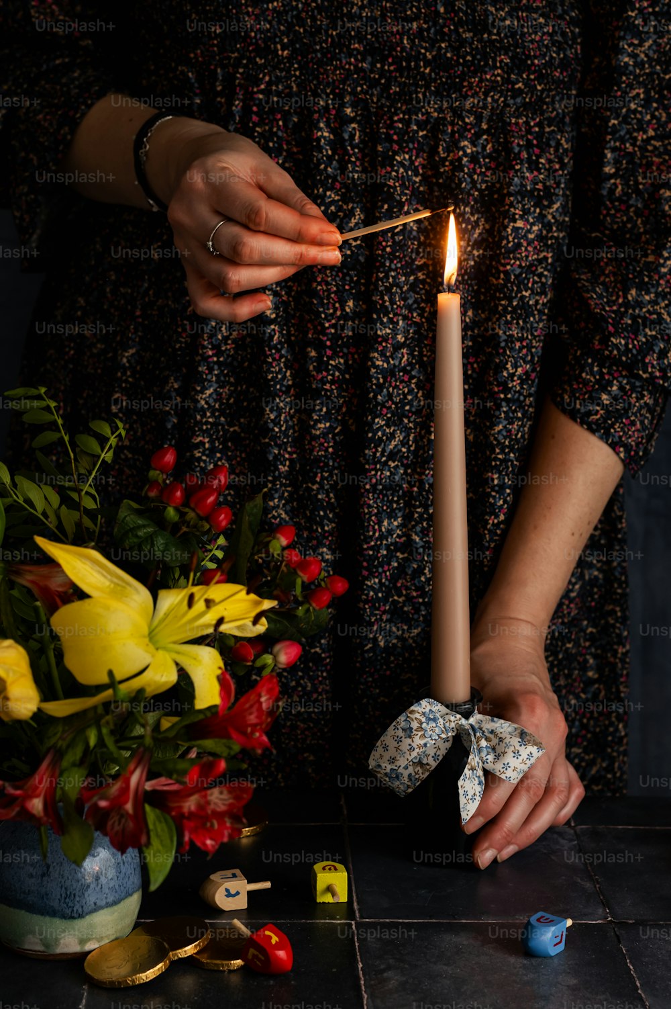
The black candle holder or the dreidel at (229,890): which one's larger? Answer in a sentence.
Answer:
When the black candle holder is compared to the dreidel at (229,890), the one with the greater longest dimension is the black candle holder.
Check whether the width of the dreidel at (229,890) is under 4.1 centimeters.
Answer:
yep
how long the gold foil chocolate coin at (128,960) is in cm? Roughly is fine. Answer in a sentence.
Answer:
The longest measurement of the gold foil chocolate coin at (128,960) is around 4 centimeters.
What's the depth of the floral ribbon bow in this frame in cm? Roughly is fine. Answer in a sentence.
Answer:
The z-distance from the camera to the floral ribbon bow is 78 centimeters.
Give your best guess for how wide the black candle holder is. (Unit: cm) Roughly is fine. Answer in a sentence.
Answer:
The true width of the black candle holder is 4 centimeters.
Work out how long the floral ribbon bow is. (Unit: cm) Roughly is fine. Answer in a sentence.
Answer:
Tip to tip, the floral ribbon bow measures about 9 centimeters.
